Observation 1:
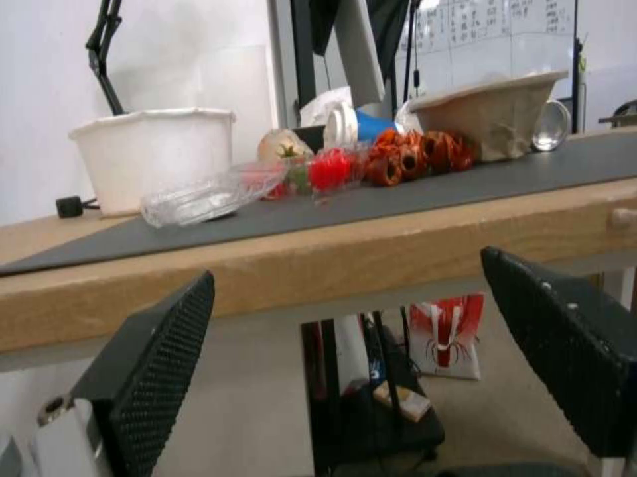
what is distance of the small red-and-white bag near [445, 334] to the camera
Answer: About 54.1 inches.
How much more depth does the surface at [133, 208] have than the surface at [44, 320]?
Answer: by 10.7 inches
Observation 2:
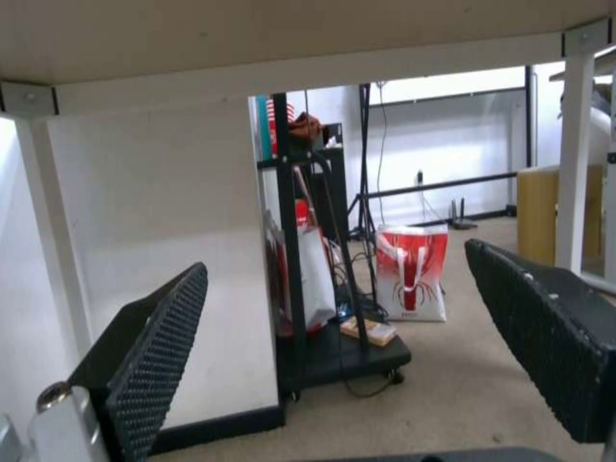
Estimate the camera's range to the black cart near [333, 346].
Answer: That's 43.5 inches.
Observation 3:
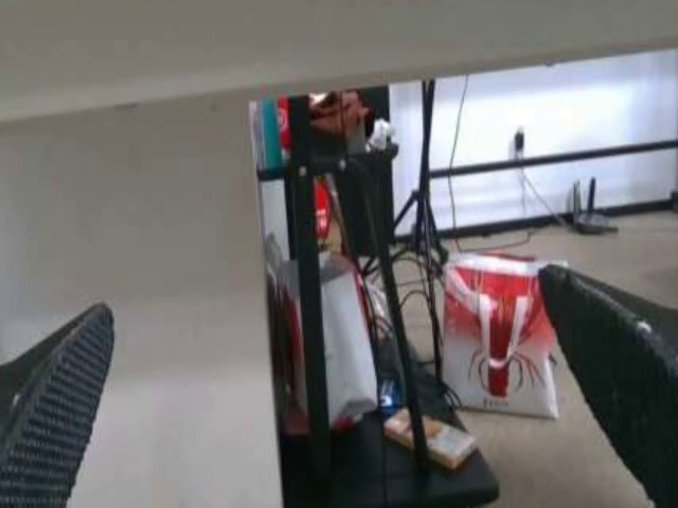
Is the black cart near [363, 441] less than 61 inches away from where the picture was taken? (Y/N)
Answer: Y
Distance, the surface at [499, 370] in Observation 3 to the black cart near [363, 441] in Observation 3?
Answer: Somewhere around 16.7 inches.
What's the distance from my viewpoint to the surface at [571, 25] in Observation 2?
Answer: I'd estimate 28.1 inches.
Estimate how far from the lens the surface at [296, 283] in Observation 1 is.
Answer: Close to 6.4 inches.
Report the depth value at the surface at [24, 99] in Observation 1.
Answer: I'd say 29.5 inches.
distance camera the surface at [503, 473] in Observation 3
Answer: It's 48.9 inches away.
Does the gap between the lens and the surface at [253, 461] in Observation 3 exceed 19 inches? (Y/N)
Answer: Y
